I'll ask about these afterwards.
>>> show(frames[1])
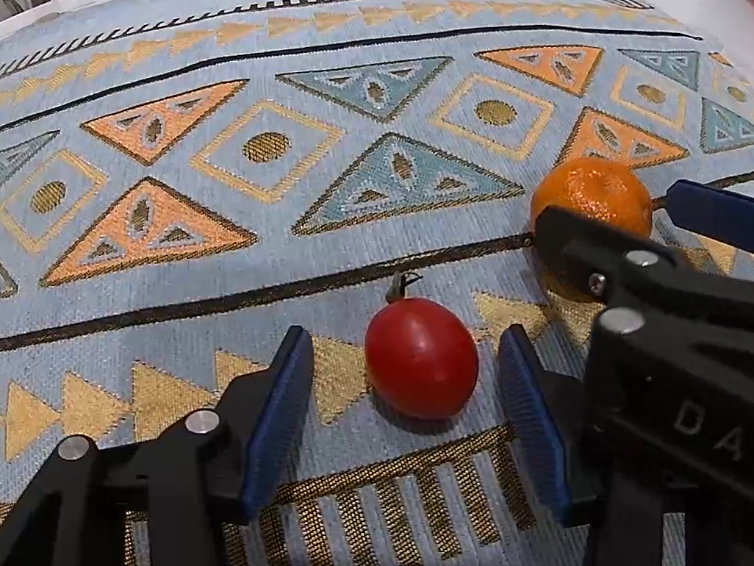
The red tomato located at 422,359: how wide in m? about 0.032 m
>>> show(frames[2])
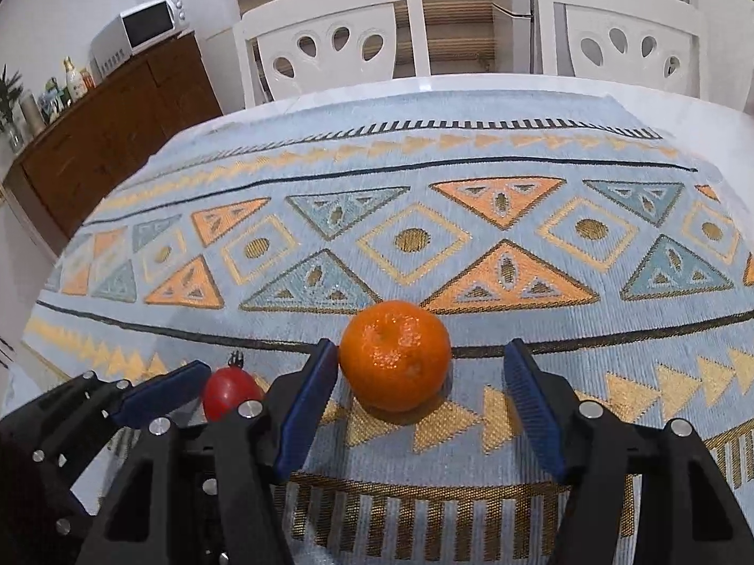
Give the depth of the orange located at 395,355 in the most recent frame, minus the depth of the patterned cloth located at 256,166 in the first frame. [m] -0.057 m
